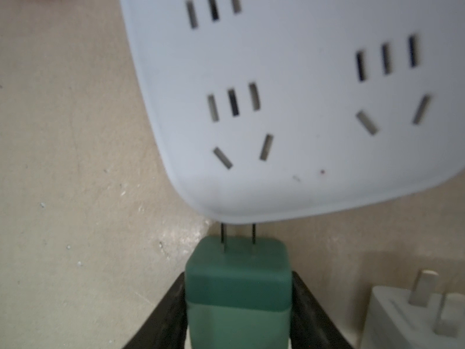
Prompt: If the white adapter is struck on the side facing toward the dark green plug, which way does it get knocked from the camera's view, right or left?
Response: Right.

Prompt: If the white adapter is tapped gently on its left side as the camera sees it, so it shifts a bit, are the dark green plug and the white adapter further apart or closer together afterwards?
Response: Further apart.

